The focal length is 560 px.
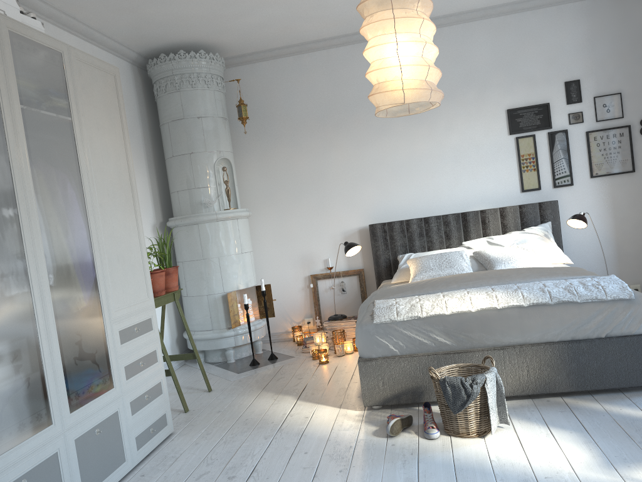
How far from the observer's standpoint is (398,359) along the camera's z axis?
3.19m

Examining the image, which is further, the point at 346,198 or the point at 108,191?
the point at 346,198

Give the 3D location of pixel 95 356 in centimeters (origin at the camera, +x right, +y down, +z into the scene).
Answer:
(-133, 62, 327)

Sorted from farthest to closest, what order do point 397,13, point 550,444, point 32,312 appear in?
1. point 32,312
2. point 550,444
3. point 397,13

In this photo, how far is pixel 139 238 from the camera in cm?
322

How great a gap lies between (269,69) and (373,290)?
2367mm

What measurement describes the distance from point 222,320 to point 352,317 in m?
1.18

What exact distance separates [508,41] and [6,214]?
4284mm

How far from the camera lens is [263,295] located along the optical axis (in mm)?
4818

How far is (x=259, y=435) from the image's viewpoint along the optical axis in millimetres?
3119

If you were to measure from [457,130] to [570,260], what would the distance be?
5.04 feet

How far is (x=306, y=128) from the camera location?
5386 mm

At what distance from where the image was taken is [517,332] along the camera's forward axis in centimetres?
303

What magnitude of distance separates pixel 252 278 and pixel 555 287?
109 inches

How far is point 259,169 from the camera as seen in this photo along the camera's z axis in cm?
549

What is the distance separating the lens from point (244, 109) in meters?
5.13

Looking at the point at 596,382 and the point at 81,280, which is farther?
the point at 81,280

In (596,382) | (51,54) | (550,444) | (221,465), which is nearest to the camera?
(550,444)

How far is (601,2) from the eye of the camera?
4.85 metres

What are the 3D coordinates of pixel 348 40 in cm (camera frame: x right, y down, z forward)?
(25, -196, 519)

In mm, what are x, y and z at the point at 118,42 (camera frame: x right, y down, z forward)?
(-1664, -1712, 4575)

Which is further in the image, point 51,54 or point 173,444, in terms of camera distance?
point 51,54

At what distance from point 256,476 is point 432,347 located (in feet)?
3.92
